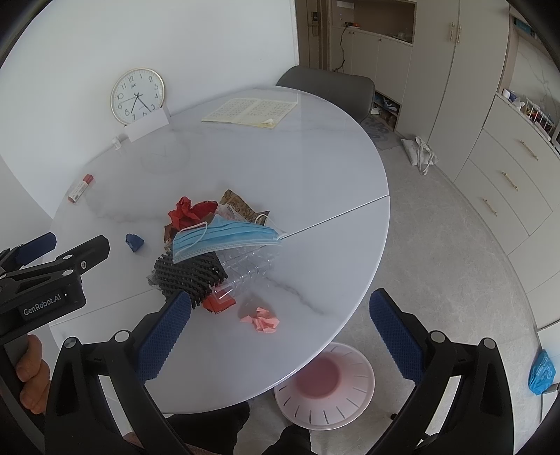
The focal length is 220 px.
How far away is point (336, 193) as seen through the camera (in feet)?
1.465

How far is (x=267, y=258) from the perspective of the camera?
0.375 m

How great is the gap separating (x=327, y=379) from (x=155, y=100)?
3.996 ft

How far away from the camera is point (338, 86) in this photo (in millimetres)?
715

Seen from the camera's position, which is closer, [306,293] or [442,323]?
[306,293]

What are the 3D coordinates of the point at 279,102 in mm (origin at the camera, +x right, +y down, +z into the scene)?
(2, -479, 710)

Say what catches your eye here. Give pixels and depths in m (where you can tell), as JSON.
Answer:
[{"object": "pink bin", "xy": [323, 385], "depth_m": 0.569}, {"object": "clear crinkled plastic tray", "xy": [250, 264]}, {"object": "pink paper wad", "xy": [262, 319], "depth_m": 0.306}]

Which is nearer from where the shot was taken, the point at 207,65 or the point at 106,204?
the point at 106,204

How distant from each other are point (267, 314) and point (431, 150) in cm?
191.9

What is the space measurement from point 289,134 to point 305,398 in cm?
82.2

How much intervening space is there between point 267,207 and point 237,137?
0.982ft

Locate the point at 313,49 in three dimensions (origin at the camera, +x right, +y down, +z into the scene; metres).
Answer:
(0.430, -2.305, 2.010)

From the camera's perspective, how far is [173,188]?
0.506 m

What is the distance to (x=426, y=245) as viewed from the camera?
1148 millimetres

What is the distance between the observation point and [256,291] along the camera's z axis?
0.348 metres

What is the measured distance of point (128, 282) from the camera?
0.370 metres

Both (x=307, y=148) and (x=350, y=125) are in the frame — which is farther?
(x=350, y=125)

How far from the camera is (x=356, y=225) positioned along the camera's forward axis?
40.0cm
